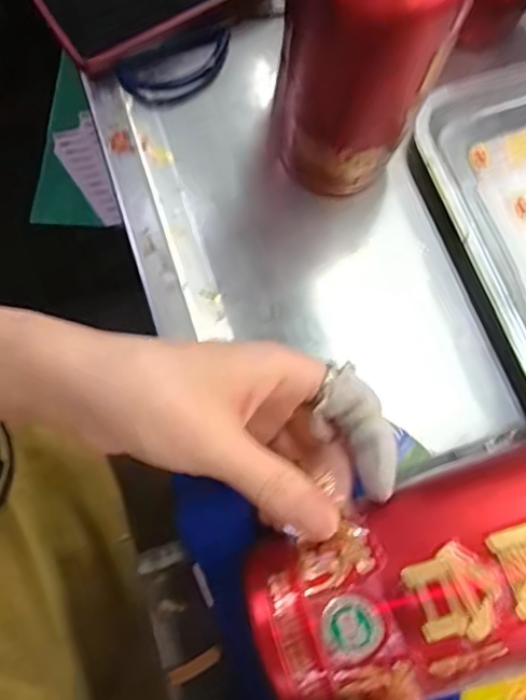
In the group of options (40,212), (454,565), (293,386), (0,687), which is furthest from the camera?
(40,212)

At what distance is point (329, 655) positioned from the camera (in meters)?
0.23

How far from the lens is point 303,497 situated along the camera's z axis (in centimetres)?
24.7

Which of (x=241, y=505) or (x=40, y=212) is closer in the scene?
(x=241, y=505)

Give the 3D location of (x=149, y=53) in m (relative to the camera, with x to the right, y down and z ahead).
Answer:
(-0.082, -0.213, 0.432)

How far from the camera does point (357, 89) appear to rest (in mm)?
343

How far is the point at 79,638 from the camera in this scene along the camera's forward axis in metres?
0.44

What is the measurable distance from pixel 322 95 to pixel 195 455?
9.11 inches

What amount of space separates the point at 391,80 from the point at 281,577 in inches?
10.28

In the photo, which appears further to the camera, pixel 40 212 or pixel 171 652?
pixel 40 212

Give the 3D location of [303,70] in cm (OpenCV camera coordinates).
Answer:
(2.4, -16.6, 35.9)

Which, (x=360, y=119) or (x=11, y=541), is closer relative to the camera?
(x=360, y=119)

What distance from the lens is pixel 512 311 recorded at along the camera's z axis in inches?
15.86

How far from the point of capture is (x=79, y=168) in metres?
0.70

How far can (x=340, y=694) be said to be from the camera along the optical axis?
23.5 centimetres

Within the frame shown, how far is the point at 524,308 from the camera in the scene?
15.88 inches

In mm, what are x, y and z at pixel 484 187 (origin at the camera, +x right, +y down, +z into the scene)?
(154, -113, 427)

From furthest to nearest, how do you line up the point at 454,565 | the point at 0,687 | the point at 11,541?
the point at 11,541 > the point at 0,687 > the point at 454,565

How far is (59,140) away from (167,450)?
588 millimetres

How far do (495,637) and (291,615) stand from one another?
7.5 centimetres

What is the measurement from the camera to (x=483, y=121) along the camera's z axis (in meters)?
0.44

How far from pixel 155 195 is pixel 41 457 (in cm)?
21.1

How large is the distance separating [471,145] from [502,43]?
0.12m
